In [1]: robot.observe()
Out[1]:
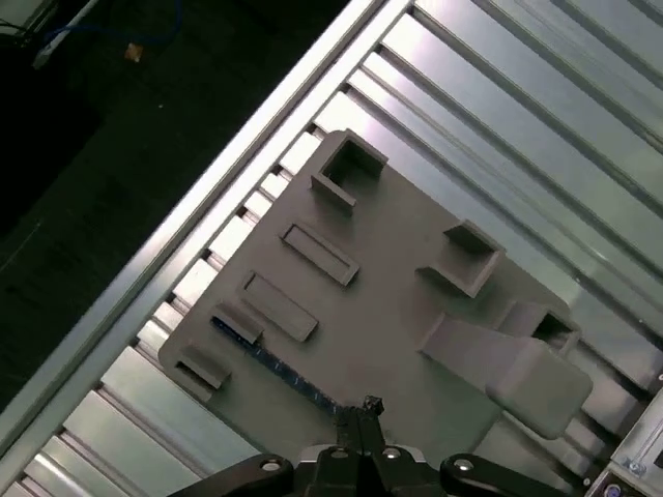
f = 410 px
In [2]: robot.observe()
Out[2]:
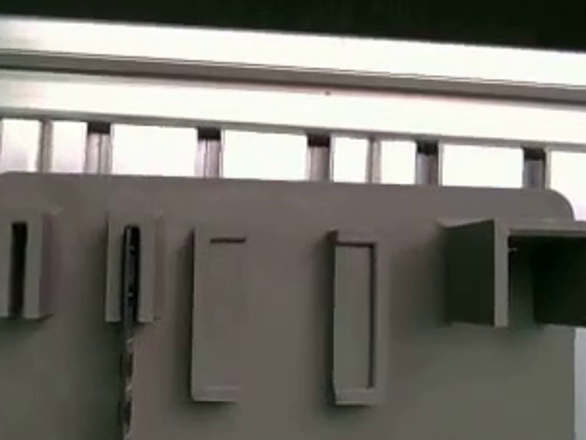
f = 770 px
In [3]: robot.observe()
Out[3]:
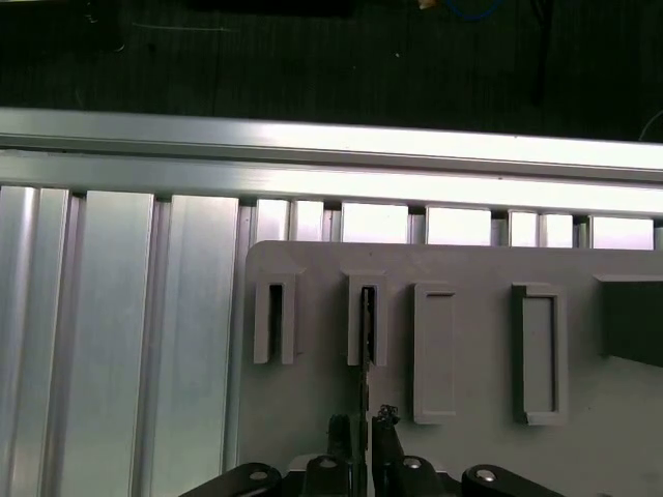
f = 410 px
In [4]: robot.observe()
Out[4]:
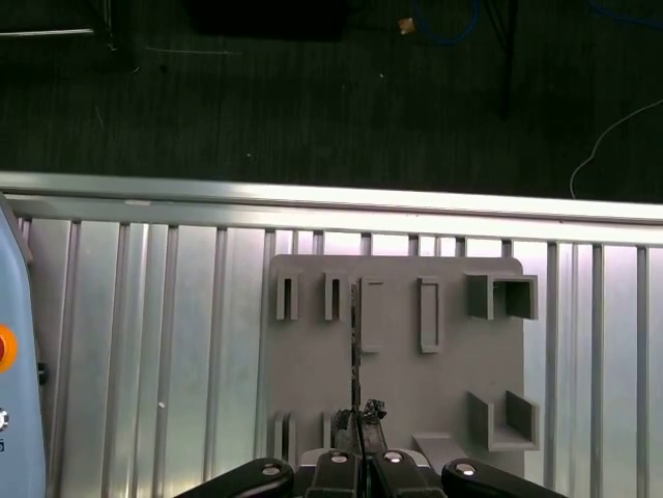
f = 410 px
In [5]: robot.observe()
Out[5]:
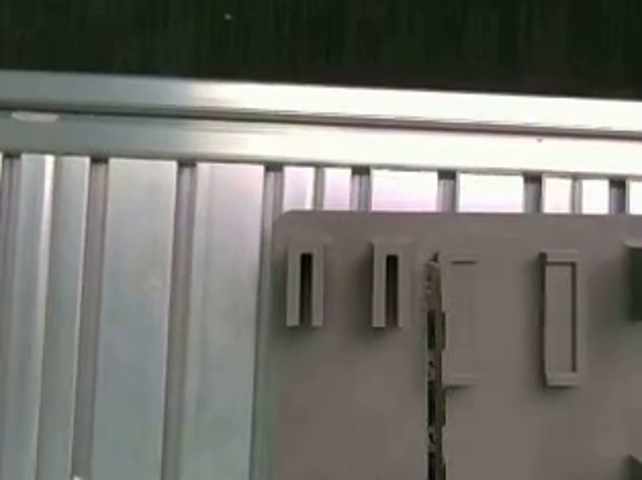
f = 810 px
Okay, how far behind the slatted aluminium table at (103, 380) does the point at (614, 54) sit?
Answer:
about 784mm
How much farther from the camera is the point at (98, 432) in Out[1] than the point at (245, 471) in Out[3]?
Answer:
182mm
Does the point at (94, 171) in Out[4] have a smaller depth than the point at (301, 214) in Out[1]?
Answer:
no
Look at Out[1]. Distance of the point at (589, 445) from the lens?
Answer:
about 294mm
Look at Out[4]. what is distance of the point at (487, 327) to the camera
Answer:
about 334mm
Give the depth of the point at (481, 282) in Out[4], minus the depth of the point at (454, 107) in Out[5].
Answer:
-58mm
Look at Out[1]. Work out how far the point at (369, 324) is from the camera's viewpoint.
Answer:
about 287mm
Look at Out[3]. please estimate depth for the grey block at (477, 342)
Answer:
about 182mm
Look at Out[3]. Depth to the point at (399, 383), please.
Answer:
about 180mm
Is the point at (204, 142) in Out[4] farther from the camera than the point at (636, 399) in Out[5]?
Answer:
yes
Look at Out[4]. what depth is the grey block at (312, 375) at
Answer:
about 327mm
